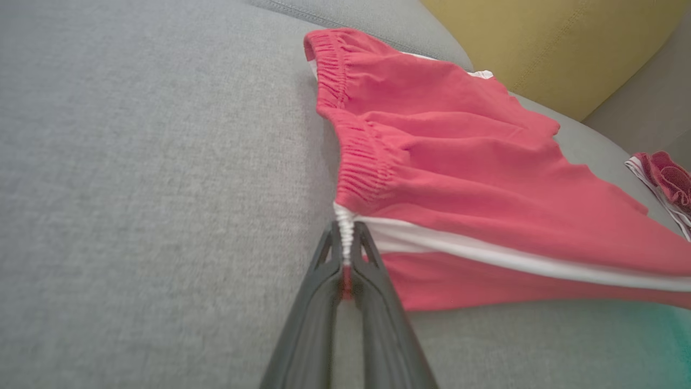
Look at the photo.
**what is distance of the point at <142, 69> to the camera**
about 6.1 inches

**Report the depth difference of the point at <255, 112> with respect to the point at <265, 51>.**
about -2.0 inches

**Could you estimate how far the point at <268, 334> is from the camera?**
about 4.0 inches

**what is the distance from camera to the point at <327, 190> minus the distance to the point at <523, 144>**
about -1.7 inches

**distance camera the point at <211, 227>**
about 4.5 inches

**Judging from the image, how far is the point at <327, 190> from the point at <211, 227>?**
about 2.4 inches

